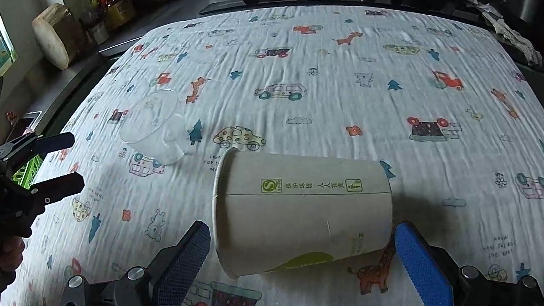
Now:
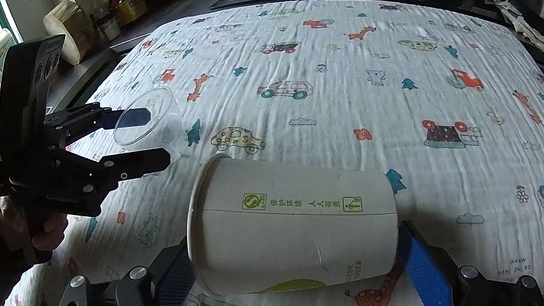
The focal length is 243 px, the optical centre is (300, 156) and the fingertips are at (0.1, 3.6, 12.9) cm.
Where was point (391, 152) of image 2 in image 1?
[381, 145]
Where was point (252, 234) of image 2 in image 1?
[271, 213]
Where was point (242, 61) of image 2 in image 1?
[237, 65]
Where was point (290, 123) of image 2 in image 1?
[287, 122]
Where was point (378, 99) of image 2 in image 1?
[367, 99]
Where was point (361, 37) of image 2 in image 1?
[349, 42]
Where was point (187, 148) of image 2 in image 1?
[190, 147]
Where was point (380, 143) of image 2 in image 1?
[370, 138]
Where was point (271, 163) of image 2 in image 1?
[281, 154]
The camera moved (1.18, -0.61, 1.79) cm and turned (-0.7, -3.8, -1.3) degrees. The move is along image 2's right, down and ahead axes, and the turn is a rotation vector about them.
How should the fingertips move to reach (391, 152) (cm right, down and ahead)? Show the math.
Same point in image 1: (381, 145)
Lens distortion: small
Corrected for the turn = (381, 145) rotated by (0.7, 3.8, 1.3) degrees = (400, 144)
Disparity in x = 400 - 391 = 9 px, too small to triangulate
Depth ≈ 16.7 cm
Right of the camera ≈ 6.6 cm
Down from the camera ≈ -0.3 cm
Offset = (right, down, depth) - fingertips = (6.6, -0.3, 16.7) - (0.1, 3.6, 12.9) = (6.5, -3.9, 3.8) cm
Would the fingertips close on that exact spot? no
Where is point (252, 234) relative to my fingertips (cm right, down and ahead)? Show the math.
Same point in image 1: (271, 213)
Lens distortion: small
Corrected for the turn = (271, 213) rotated by (0.7, 3.8, 1.3) degrees = (286, 209)
Disparity in x = 286 - 252 = 34 px
Pixels from centre = 286 - 300 = -14 px
Depth = (focal length × move right - pixels from centre × move ahead) / disparity = (243 × 1.18 - (-14) × 1.79) / 34 = (286.74 - (-25.06)) / 34 = 311.8 / 34 = 9.2 cm
Right of the camera ≈ -1.9 cm
Down from the camera ≈ 3.1 cm
Offset = (right, down, depth) - fingertips = (-1.9, 3.1, 9.2) - (0.1, 3.6, 12.9) = (-2.0, -0.5, -3.7) cm
Would the fingertips close on that exact spot? maybe
